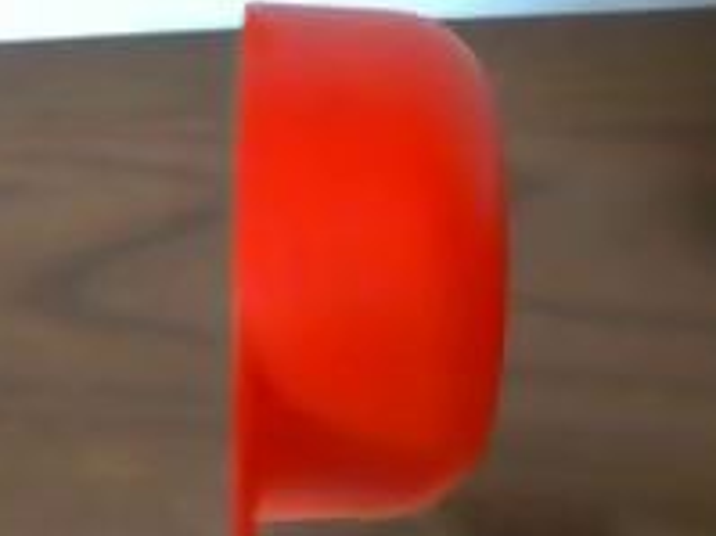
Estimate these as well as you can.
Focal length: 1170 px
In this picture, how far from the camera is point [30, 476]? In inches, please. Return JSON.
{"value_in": 15.0}

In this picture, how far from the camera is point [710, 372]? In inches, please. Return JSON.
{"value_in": 14.5}

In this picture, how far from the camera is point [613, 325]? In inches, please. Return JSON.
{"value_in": 14.9}

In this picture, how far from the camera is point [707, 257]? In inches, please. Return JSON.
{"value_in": 15.1}

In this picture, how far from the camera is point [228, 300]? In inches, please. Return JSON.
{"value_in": 15.7}

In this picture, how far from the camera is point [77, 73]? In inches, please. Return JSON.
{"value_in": 17.5}

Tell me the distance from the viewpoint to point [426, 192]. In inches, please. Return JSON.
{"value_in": 4.0}

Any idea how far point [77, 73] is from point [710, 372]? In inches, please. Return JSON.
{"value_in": 9.9}

